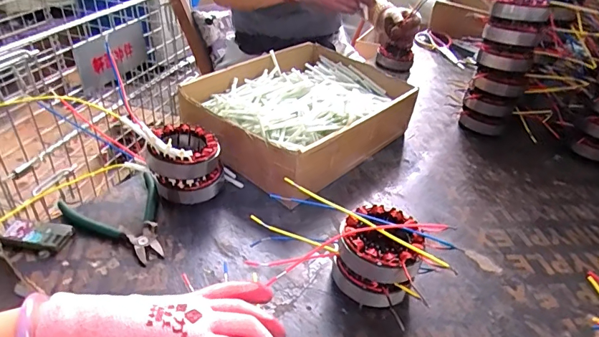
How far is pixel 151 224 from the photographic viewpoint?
49.3 cm

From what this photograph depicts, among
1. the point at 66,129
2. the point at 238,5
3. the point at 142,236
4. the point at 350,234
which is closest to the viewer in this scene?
the point at 350,234

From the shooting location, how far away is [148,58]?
4.521 ft

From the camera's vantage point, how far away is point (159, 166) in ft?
1.605

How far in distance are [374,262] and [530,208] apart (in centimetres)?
33.7

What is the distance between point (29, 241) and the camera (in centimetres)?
45.9

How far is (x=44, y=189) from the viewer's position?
0.961m

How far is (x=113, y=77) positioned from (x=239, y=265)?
0.804m

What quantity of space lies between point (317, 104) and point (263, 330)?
0.353m

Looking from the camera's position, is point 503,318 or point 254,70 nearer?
point 503,318

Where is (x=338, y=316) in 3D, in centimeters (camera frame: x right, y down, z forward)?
(4.0, 15.2, 42.7)

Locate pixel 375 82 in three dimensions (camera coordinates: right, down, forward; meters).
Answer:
(0.136, -0.153, 0.742)

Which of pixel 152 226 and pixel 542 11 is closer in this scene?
pixel 152 226

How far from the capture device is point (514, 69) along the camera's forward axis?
2.221 feet

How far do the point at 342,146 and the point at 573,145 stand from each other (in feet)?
1.424

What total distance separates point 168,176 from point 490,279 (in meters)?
0.397

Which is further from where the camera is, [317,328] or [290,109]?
[290,109]

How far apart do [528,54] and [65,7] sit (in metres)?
1.634

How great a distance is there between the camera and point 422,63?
102.1 cm

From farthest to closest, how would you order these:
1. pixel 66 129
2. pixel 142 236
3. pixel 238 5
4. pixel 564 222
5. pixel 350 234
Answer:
pixel 66 129
pixel 238 5
pixel 564 222
pixel 142 236
pixel 350 234

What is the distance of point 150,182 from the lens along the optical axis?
539 mm

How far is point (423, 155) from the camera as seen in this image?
0.686 metres

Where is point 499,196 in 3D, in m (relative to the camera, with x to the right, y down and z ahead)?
(0.297, 0.042, 0.617)
